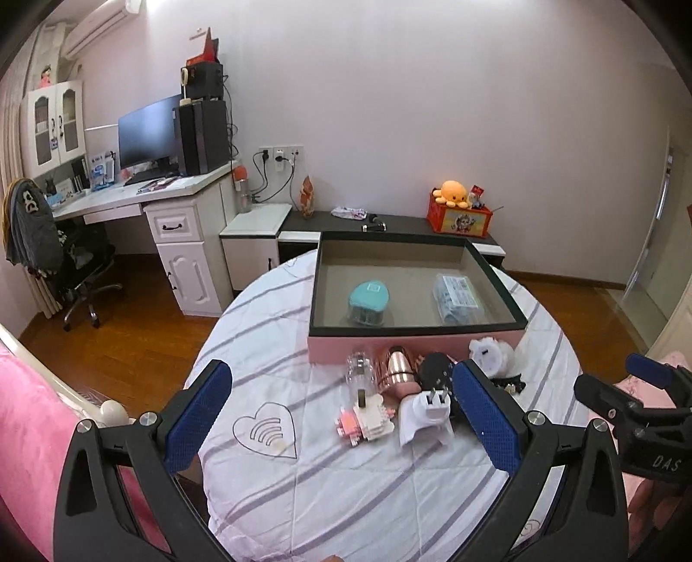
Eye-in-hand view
Between pixel (206, 291) and pixel (326, 192), which is nearer the lens?
Answer: pixel (206, 291)
Between pixel (388, 200) and pixel (425, 120), which is nearer the lens?
Answer: pixel (425, 120)
Between pixel (531, 349) and pixel (337, 222), which is nearer the lens?
Answer: pixel (531, 349)
Pixel (465, 194) closer than 2 feet to the lens? Answer yes or no.
Answer: no
I'd like to know the distance between pixel (425, 120) and pixel (531, 349). Report lengths in feet. Roughly is fine. Digits only.
Answer: 4
